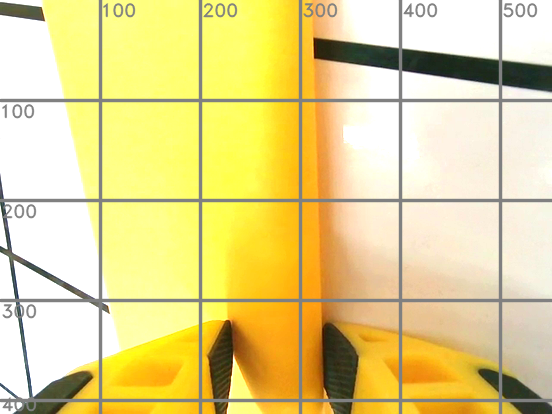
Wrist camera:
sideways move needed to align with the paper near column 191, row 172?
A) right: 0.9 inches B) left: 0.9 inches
B) left: 0.9 inches
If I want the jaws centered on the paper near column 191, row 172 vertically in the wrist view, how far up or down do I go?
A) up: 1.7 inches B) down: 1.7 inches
A) up: 1.7 inches
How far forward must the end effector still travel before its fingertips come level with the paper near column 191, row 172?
0.5 inches
